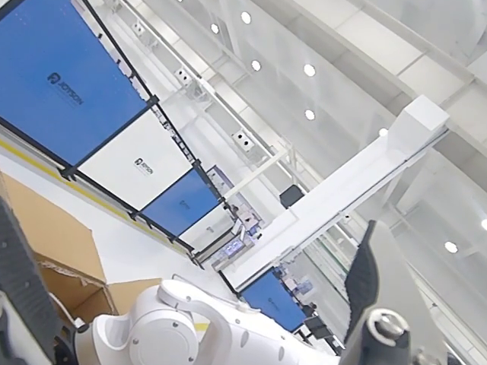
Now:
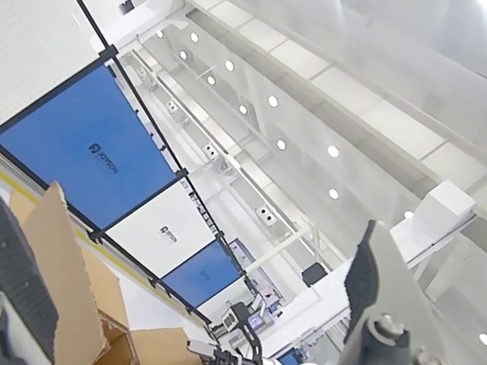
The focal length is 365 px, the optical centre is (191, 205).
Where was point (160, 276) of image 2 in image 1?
[139, 208]
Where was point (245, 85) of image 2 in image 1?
[215, 0]
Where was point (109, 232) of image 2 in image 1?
[81, 168]
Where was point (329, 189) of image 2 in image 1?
[305, 110]
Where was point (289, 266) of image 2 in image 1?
[267, 190]
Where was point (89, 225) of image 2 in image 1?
[59, 162]
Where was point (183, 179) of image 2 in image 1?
[155, 107]
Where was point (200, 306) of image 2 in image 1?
[182, 235]
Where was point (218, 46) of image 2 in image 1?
out of view
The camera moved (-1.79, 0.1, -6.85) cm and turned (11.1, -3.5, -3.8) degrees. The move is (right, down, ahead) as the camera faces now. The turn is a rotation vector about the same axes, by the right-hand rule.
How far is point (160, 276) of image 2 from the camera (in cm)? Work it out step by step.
Match in image 1: (139, 208)
Lens distortion: small
Corrected for the turn = (139, 208) rotated by (-11.1, 3.5, 3.8) degrees = (158, 277)
Disparity in x = 158 − 160 = -2 px, too small to triangulate
Estimated depth ≈ 484.6 cm
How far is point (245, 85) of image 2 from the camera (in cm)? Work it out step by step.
Match in image 1: (215, 0)
Lens distortion: small
Corrected for the turn = (215, 0) rotated by (-11.1, 3.5, 3.8) degrees = (245, 86)
Disparity in y = 86 − 85 = 1 px, too small to triangulate
Estimated depth ≈ 872.5 cm
